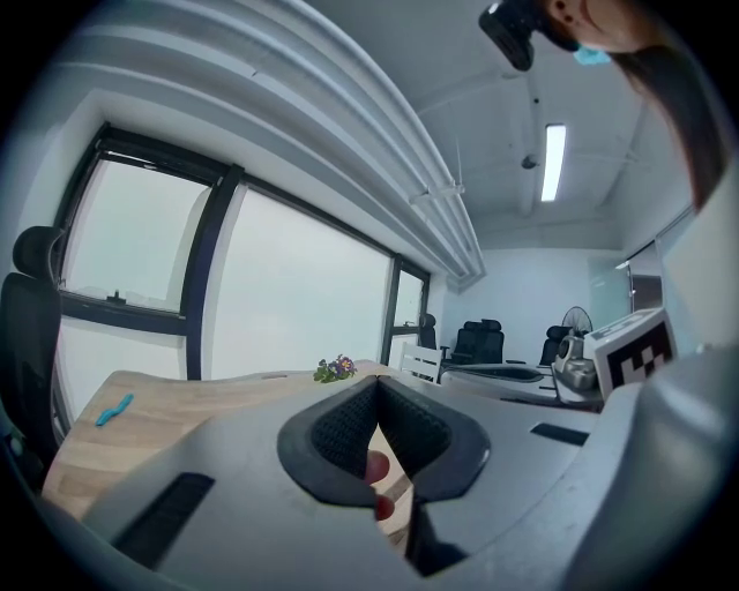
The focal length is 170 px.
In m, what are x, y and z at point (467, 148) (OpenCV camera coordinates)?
(1.244, -1.916, 1.736)

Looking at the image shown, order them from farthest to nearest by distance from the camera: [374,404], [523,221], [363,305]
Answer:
[523,221], [363,305], [374,404]

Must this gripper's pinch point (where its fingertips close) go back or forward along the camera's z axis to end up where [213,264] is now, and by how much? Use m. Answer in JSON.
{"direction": "forward", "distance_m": 0.628}

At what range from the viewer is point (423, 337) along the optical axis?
5.527 ft

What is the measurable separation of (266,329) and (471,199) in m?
3.641

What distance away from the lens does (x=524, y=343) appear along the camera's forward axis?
2.271 meters

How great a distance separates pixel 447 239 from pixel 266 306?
1.857 meters

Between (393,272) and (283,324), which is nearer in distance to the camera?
(283,324)

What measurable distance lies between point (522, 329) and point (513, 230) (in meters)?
1.866

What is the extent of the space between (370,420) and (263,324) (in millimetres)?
1132

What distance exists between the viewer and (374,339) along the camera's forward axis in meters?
1.808

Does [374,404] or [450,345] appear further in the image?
[450,345]

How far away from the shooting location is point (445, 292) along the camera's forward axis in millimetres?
2444

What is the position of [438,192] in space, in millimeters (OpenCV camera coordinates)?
(457, -707, 1078)

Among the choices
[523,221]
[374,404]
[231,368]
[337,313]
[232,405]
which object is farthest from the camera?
[523,221]

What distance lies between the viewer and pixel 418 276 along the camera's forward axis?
235.2 centimetres

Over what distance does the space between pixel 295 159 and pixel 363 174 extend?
18.93 inches

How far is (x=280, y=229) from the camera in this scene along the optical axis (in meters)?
1.032

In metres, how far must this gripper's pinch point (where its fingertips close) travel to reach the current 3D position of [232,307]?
1.096

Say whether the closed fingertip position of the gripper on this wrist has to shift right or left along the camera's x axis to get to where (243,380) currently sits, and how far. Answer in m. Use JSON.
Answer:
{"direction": "left", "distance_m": 0.547}

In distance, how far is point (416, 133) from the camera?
2.197 ft

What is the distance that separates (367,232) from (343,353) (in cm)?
110.5

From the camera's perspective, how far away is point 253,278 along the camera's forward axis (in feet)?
3.047

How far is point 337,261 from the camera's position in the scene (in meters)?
1.412

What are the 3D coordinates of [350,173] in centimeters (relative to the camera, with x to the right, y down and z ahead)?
(-15.0, -79.3, 101.9)

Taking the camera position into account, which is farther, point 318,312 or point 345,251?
point 345,251

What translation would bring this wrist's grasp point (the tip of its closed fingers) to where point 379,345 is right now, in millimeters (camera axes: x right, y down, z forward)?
(61, 526, 1737)
